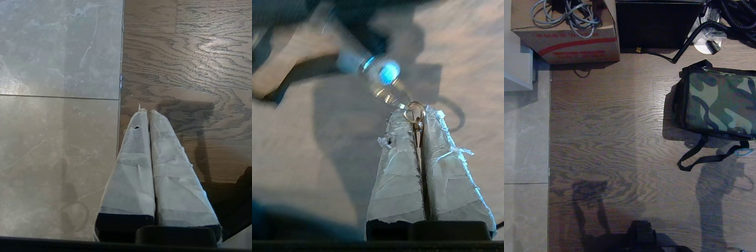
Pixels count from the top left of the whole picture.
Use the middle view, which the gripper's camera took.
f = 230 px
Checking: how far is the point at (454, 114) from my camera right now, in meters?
0.315 meters

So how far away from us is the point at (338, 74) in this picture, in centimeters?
29.1 centimeters

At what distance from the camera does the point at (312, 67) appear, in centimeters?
28.8 centimeters

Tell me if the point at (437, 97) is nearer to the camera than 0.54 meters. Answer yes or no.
Yes

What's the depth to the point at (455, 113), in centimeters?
31.3 centimeters

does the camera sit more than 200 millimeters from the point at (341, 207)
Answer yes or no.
Yes

